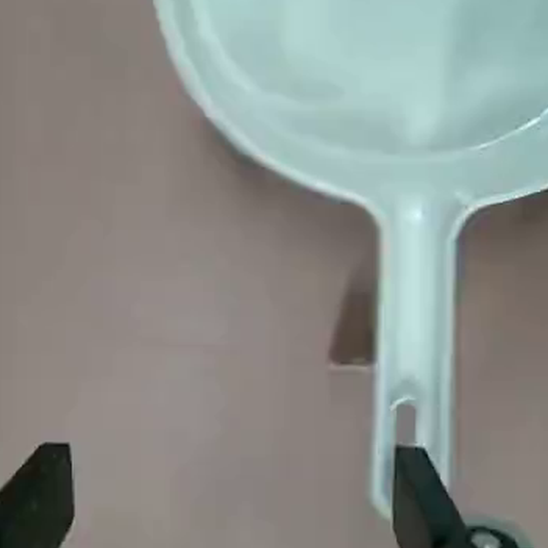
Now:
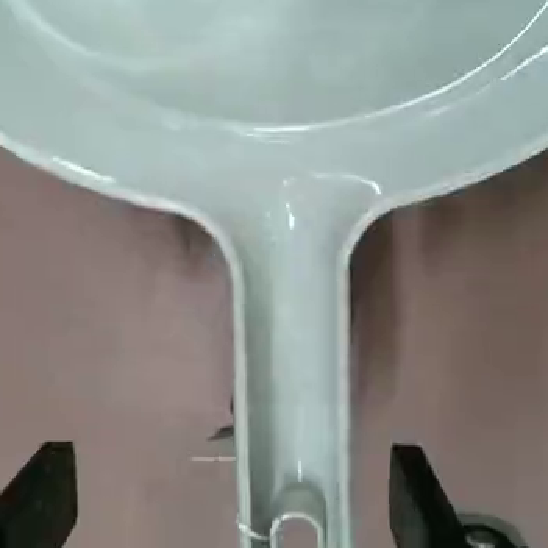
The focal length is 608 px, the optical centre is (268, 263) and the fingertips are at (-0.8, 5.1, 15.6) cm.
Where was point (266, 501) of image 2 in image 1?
[390, 388]
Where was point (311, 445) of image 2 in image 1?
[422, 356]
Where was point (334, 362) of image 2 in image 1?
[444, 303]
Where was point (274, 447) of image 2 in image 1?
[397, 355]
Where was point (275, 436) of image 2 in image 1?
[398, 348]
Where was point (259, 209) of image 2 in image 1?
[394, 207]
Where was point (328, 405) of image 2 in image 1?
[437, 331]
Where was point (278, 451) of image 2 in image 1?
[399, 358]
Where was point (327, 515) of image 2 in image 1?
[426, 403]
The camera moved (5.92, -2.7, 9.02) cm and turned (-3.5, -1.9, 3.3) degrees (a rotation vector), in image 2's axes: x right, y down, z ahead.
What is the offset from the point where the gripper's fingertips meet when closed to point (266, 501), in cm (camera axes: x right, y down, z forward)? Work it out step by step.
Match in image 1: (390, 388)
Lens distortion: small
Corrected for the turn = (390, 388) rotated by (3.5, 1.9, -3.3) degrees = (416, 343)
Shift in y = 343 - 501 = -158 px
Pixels from centre = 343 - 263 = 80 px
Depth = (focal length × move down - pixels from centre × move ahead) / shift = (608 × (-2.7) - 80 × 9.02) / (-158) = (-1641.6 - 721.6) / (-158) = -2363.2 / (-158) = 15.0 cm
Right of the camera = (x - centre x) × depth / focal length = (266 - 268) × 15.0 / 608 = 0.0 cm
Down from the camera = (y - centre y) × depth / focal length = (501 - 263) × 15.0 / 608 = 5.9 cm
From the fingertips = (right, down, depth) - fingertips = (0.0, 5.9, 15.0) - (-0.8, 5.1, 15.6) = (0.8, 0.8, -0.6) cm
Between the fingers? yes
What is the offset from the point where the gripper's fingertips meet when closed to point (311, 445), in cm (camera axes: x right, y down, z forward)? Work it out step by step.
Match in image 1: (422, 356)
Lens distortion: small
Corrected for the turn = (422, 356) rotated by (3.5, 1.9, -3.3) degrees = (447, 309)
Shift in x = 447 - 311 = 136 px
Pixels from centre = 447 - 268 = 179 px
Depth = (focal length × move right - pixels from centre × move ahead) / shift = (608 × 5.92 - 179 × 9.02) / 136 = (3599.36 - 1614.58) / 136 = 1984.78 / 136 = 14.6 cm
Right of the camera = (x - centre x) × depth / focal length = (311 - 268) × 14.6 / 608 = 1.0 cm
Down from the camera = (y - centre y) × depth / focal length = (445 - 263) × 14.6 / 608 = 4.4 cm
From the fingertips = (right, down, depth) - fingertips = (1.0, 4.4, 14.6) - (-0.8, 5.1, 15.6) = (1.8, -0.7, -1.0) cm
Between the fingers? yes
